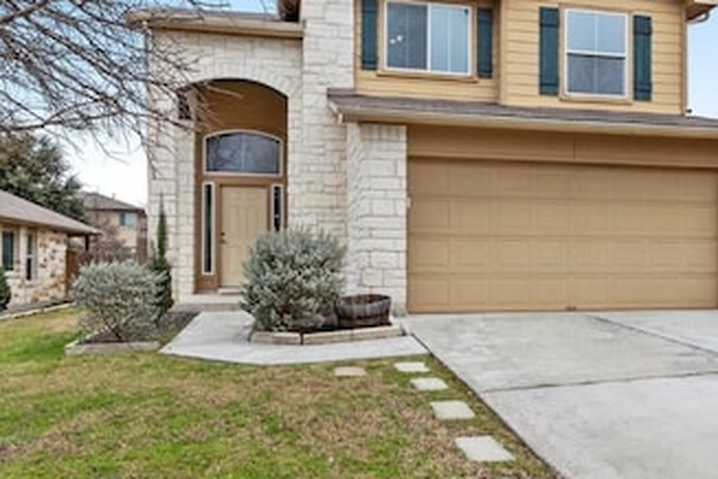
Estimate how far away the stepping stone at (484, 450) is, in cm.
356.5
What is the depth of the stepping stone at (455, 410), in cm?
432.4
